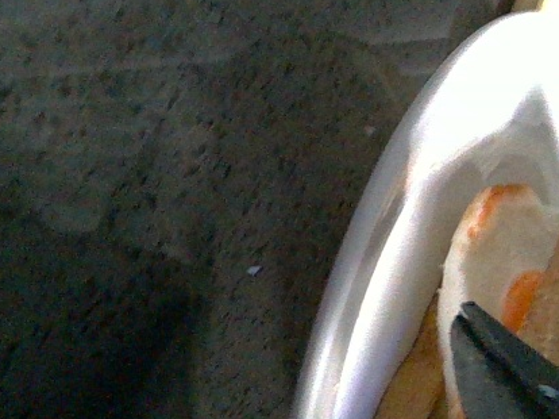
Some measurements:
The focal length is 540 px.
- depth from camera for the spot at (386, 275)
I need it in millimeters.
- Roughly 140 mm.
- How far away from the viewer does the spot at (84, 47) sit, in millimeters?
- I'd say 75 mm.
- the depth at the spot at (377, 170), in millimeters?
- About 88 mm.
